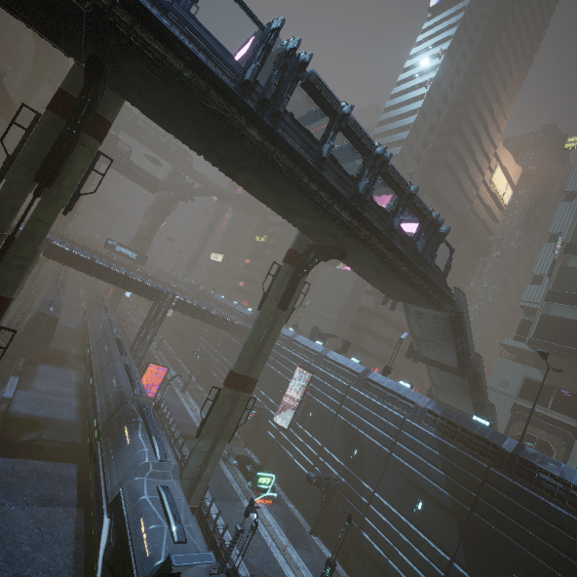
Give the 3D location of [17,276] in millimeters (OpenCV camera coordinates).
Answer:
(-11729, -517, 13265)

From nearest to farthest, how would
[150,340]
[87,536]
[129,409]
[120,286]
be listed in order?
1. [87,536]
2. [129,409]
3. [120,286]
4. [150,340]

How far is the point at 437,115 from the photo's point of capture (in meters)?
54.7

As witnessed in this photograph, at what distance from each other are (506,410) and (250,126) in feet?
134

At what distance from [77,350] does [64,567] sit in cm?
3344

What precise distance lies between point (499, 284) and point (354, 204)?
7739 centimetres

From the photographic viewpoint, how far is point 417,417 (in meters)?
24.1

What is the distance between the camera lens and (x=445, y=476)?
2083cm

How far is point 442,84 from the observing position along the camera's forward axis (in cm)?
5400

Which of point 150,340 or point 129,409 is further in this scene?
point 150,340

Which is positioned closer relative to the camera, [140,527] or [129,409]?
[140,527]

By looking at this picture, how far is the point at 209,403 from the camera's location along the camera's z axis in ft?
143

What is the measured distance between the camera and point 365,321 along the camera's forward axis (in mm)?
49140

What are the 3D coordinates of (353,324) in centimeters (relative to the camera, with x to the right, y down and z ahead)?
(1059, 586, 5117)

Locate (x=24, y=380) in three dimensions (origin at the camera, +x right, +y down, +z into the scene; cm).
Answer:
(-2520, 882, 2923)

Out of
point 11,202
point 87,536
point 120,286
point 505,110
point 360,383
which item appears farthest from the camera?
point 505,110

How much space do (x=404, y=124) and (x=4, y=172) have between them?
5576cm

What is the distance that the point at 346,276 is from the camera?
52004 millimetres

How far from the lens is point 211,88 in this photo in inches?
448

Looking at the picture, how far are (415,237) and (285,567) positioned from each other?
75.4 ft

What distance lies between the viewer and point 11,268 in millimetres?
13119

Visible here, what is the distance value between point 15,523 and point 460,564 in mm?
25196

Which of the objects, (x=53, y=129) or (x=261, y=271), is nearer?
(x=53, y=129)
